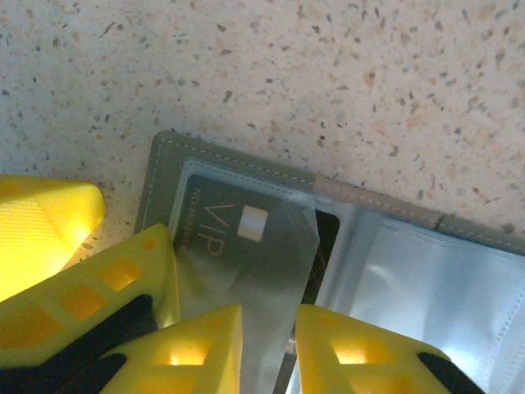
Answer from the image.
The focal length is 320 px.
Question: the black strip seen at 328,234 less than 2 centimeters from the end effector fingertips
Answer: No.

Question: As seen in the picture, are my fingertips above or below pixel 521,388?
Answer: Above.

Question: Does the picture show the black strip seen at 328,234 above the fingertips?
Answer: Yes.

